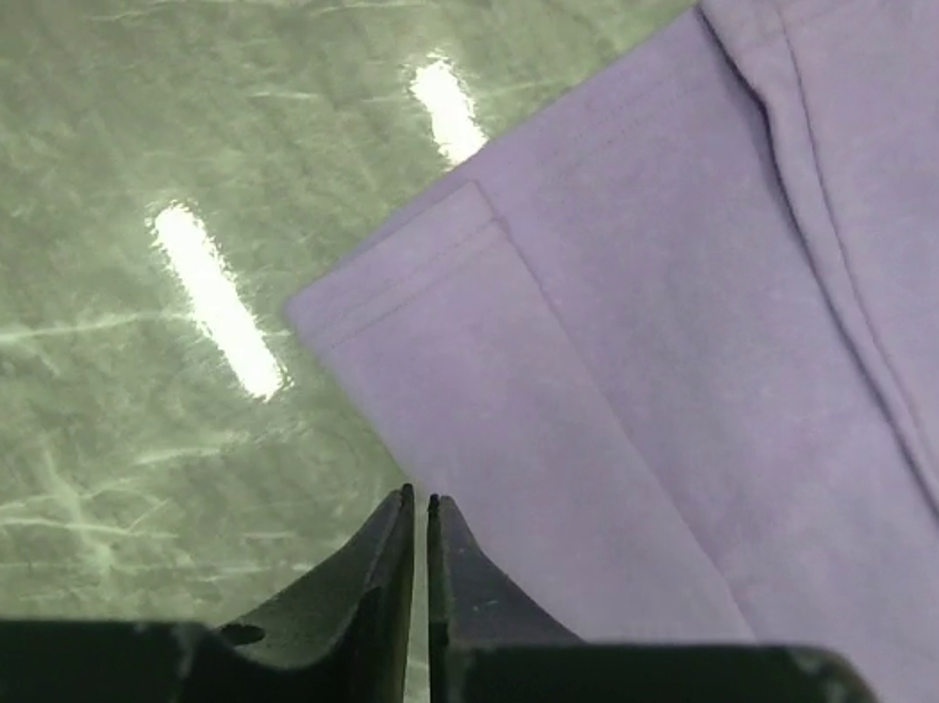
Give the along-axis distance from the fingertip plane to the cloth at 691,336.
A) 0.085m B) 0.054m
A) 0.085m
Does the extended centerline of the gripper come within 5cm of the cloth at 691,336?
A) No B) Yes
A) No
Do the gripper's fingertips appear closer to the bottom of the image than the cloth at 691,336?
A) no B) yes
B) yes
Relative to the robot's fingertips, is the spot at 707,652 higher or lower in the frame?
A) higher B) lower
B) lower
